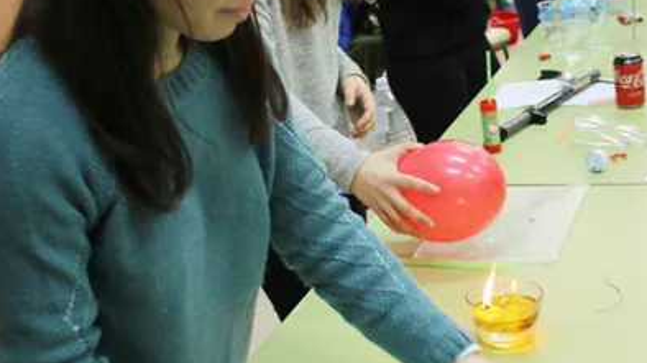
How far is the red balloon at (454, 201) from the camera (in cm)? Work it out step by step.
Opposite edges: (401, 192), (506, 192)
Actual size ≈ 17.1 cm
Apparent size = 506 - 401 = 105 px
Focal length ≈ 1090 px
Distance from the camera = focal length × actual size / apparent size = 1090 × 17.1 / 105 = 177.5 cm
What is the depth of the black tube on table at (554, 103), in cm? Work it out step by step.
Opposite edges: (499, 138), (600, 75)
Actual size ≈ 28.1 cm
Apparent size = √((600 - 499)² + (138 - 75)²) = 119 px
Distance from the camera = focal length × actual size / apparent size = 1090 × 28.1 / 119 = 257.4 cm
